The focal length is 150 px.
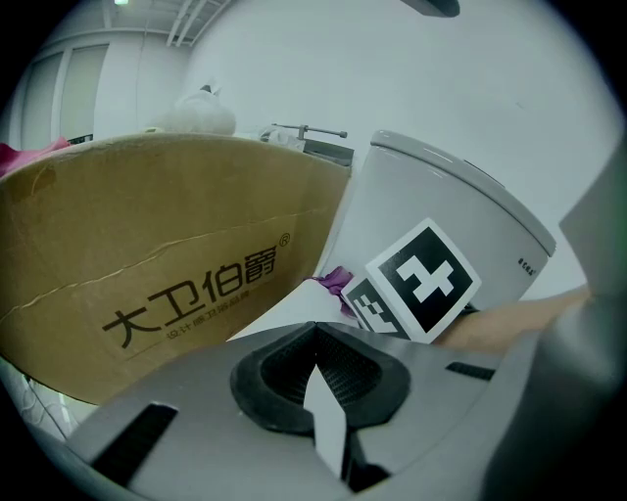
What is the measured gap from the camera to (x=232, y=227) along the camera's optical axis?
8.17 inches

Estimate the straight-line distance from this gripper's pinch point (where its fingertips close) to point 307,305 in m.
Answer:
0.14

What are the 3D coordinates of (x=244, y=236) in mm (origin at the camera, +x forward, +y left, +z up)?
(235, 115, 22)

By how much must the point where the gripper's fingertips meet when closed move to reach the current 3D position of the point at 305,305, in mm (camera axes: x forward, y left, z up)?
(134, 22, -43)

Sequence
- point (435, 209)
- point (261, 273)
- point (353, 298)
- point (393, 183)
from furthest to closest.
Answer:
point (261, 273) → point (393, 183) → point (435, 209) → point (353, 298)

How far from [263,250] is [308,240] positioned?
0.520 feet

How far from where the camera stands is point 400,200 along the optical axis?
0.641 feet

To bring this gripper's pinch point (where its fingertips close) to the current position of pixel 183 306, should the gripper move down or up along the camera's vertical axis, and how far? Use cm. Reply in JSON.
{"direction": "down", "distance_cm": 4.0}

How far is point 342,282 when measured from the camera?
0.24m

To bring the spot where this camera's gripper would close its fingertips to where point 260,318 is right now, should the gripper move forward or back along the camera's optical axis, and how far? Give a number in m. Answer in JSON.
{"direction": "forward", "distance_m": 0.100}

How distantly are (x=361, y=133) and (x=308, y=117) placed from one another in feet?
0.73

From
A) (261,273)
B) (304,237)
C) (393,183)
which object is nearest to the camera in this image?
(393,183)

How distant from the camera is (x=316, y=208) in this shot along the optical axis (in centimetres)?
37.3

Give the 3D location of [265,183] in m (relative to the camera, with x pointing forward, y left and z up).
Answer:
(0.209, 0.073, 0.101)

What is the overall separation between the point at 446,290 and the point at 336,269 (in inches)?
7.05

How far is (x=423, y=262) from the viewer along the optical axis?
0.09 metres

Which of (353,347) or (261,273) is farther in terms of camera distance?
(261,273)

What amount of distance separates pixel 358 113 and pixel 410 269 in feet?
1.64

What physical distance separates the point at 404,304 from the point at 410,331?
0.059 feet

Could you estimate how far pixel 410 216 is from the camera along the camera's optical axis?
0.19m

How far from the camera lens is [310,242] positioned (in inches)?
17.16

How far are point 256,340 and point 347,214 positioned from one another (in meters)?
0.23

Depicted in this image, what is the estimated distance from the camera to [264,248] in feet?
0.95

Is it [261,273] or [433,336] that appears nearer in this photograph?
[433,336]

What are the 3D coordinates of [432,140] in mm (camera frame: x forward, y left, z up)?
(267, -307, 282)

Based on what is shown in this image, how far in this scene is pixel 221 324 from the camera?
11.07 inches

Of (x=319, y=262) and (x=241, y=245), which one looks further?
(x=319, y=262)
